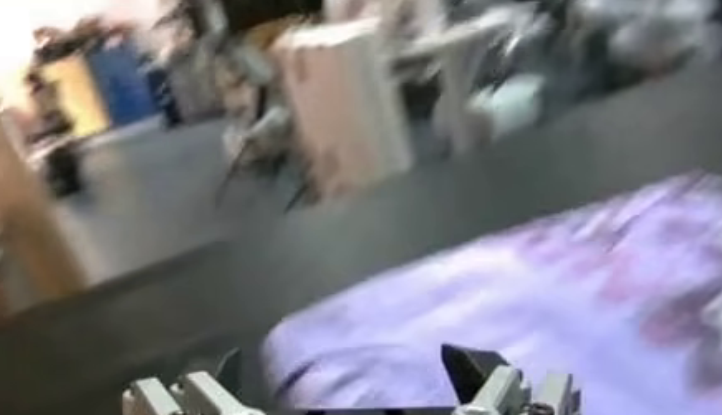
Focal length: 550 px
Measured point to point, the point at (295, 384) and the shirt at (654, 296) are 185 millimeters apart.
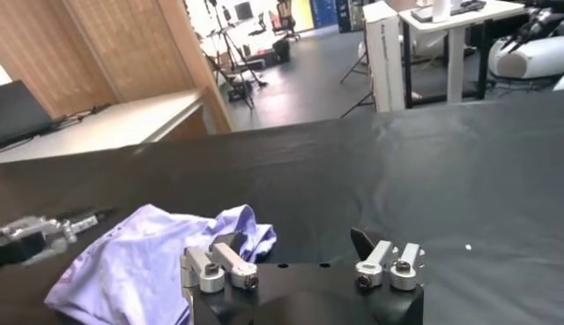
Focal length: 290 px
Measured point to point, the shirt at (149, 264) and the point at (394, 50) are 1193 millimeters apart.
